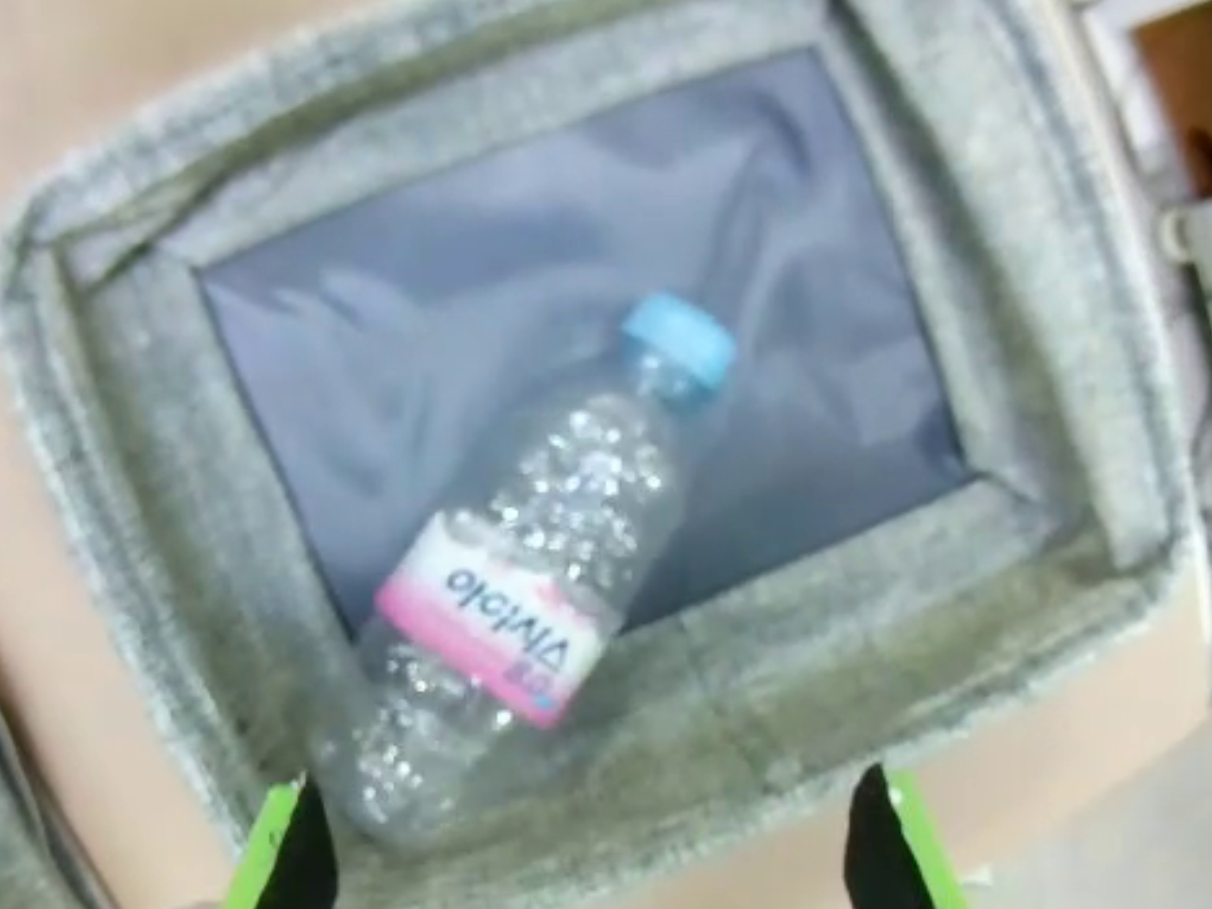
- would the bottle at (508, 596) be more than 13 centimeters across
- No
- i need the depth for the bottle at (508, 596)
- ~24.6 centimeters
- Quick question, how long is the bottle at (508, 596)?
- ~16.7 centimeters
